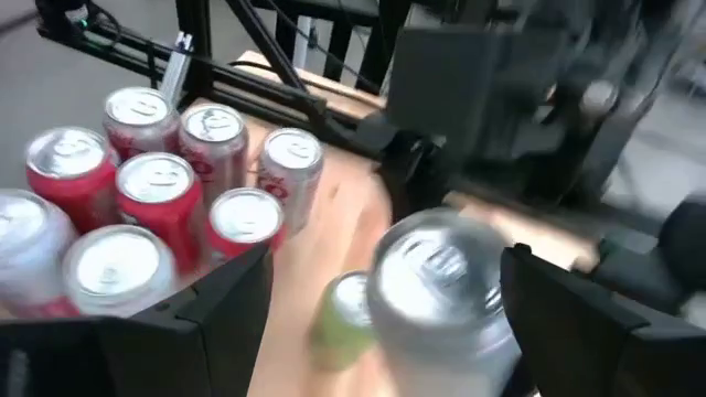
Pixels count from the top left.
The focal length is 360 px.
What's the planar correction from the current tool axis to the can seen at 442,288?
Answer:
Correction is 0.9 inches to the right and 0.9 inches down.
How much approach distance remains between the fingertips and the can seen at 442,288?
Answer:
0.7 inches in the pointing direction.
